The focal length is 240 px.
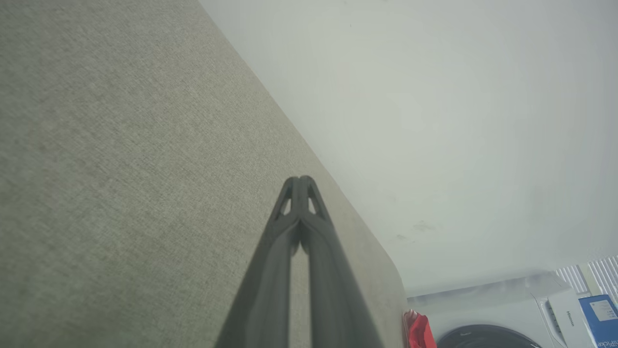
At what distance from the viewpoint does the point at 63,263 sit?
113 mm

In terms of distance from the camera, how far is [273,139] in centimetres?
34.0

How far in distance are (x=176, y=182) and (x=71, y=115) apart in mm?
75

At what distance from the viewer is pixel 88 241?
0.125 metres

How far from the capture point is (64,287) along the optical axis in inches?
4.34

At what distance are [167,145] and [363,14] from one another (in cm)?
47.9

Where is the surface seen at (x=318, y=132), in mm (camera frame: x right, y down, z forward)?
(30, -88, 659)

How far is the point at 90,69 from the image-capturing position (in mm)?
161

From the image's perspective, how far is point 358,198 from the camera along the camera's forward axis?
79.2 centimetres

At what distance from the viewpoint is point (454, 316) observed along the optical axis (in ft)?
3.300

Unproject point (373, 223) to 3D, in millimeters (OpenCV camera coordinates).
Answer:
(238, 214, 854)

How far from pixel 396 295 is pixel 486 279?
2.588 feet

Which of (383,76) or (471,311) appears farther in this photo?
(471,311)

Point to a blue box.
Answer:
(600, 319)

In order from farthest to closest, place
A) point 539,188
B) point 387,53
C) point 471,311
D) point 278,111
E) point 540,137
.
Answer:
point 471,311
point 539,188
point 540,137
point 387,53
point 278,111

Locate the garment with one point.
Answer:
(418, 330)

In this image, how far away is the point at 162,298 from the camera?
5.72 inches

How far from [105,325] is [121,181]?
82mm

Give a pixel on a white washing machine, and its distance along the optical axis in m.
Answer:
[488,314], 0.943 m

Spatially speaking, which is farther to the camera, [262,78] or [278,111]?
[262,78]
